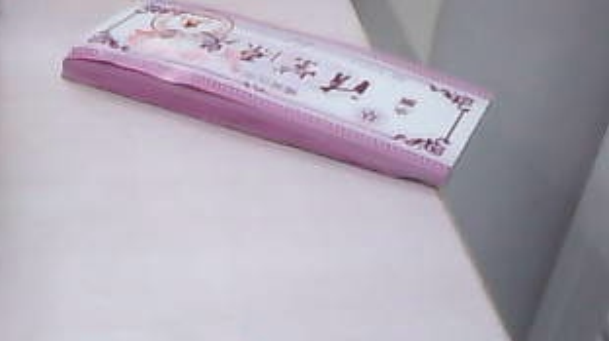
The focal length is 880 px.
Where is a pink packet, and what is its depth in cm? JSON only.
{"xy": [276, 86], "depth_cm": 27.7}
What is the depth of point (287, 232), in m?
0.236
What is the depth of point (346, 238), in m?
0.235
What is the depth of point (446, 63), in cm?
35.4
